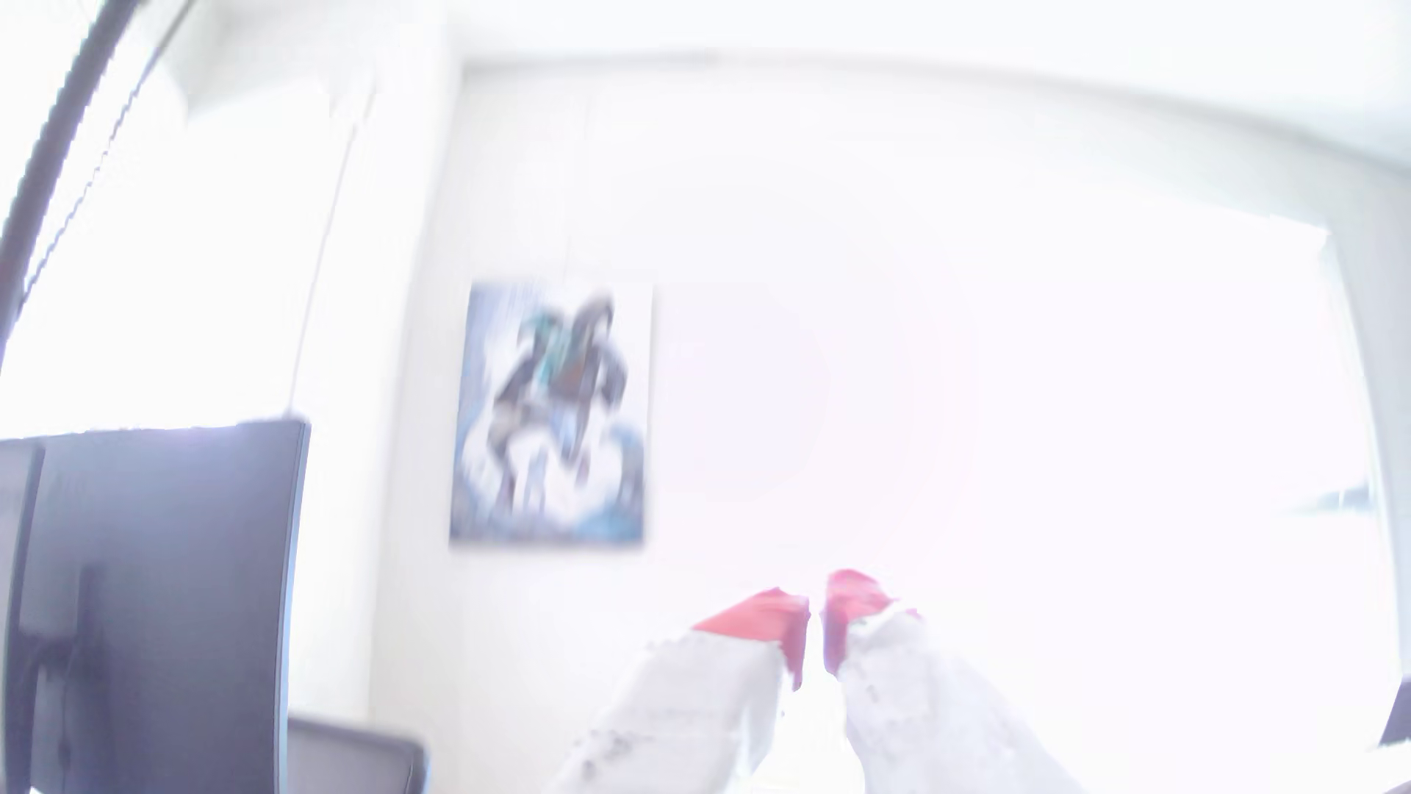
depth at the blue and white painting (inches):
63
